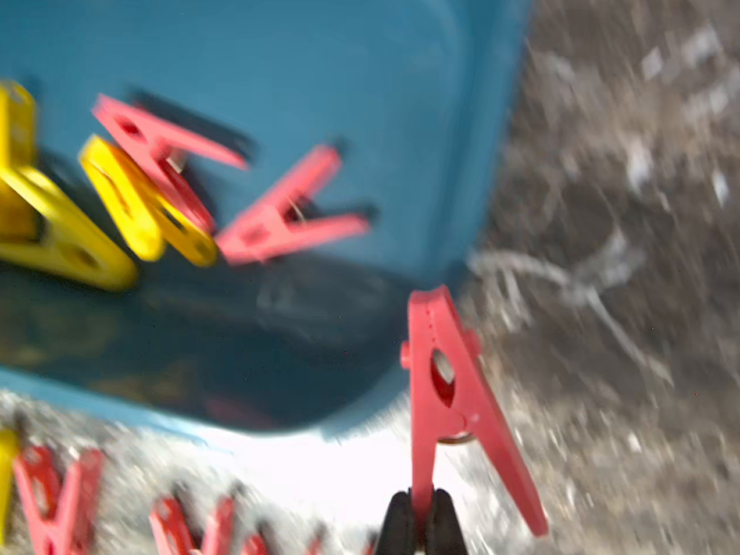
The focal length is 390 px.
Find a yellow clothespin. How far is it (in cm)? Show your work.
Location: (150, 221)
Edge pixels: (120, 232), (160, 192)
Apparent span = √((160 - 120)² + (232 - 192)²) = 57 px
Real span ≈ 2.1 cm
Distance from the camera = focal length · real span / apparent span = 390 · 2.1 / 57 = 14.4 cm
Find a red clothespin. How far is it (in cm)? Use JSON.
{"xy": [61, 529], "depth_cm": 16.4}
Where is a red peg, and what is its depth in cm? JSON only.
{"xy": [271, 231], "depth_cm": 14.6}
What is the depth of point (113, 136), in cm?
14.8
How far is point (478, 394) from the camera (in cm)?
7.8
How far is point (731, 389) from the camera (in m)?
0.152
